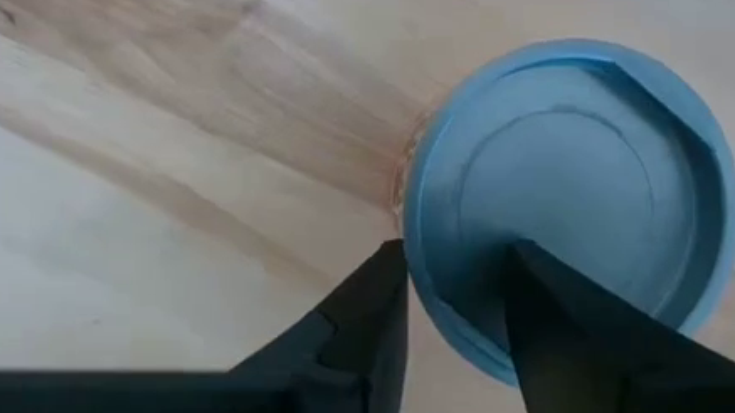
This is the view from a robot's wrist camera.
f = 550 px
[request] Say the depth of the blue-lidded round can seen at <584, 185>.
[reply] 0.102m.
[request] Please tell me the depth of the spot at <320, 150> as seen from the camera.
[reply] 0.131m.
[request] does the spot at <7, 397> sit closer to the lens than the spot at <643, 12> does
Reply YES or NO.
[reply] YES.
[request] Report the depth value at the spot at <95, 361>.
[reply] 0.134m.
